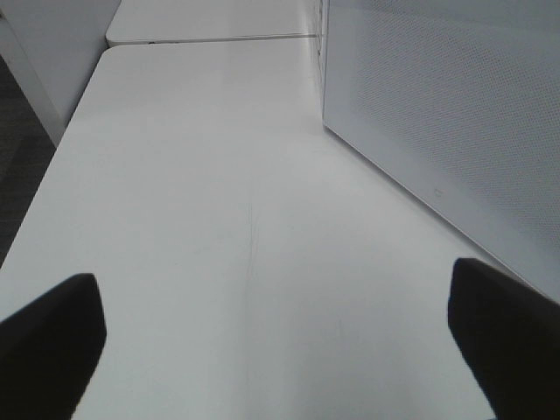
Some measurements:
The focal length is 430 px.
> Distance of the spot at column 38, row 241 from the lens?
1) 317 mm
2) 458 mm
2)
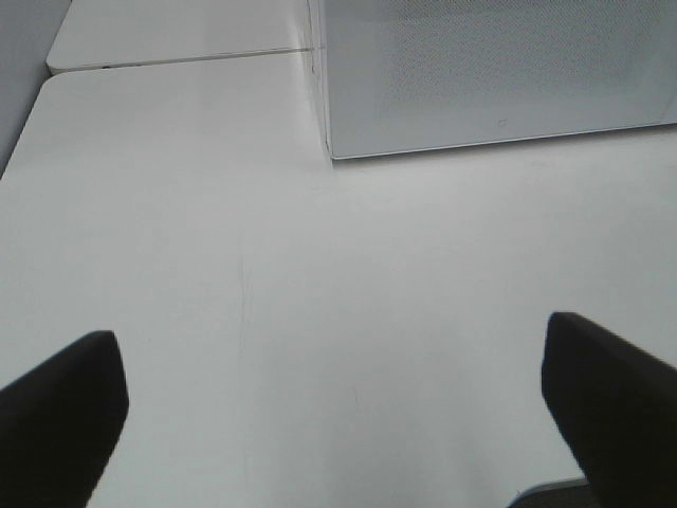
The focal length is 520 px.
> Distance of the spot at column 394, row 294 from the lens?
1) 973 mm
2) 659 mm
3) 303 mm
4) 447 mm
4)
